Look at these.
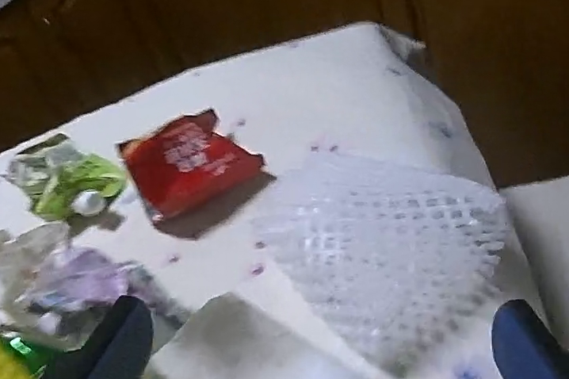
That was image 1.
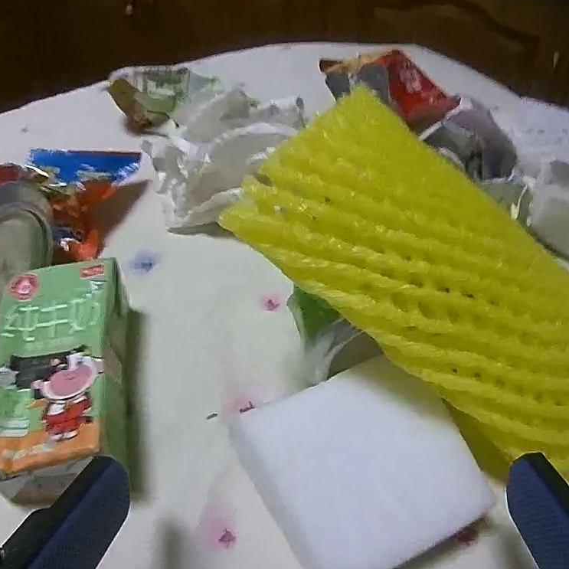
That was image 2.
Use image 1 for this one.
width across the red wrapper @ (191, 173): 7 centimeters.
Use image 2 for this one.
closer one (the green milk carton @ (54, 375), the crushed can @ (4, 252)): The green milk carton.
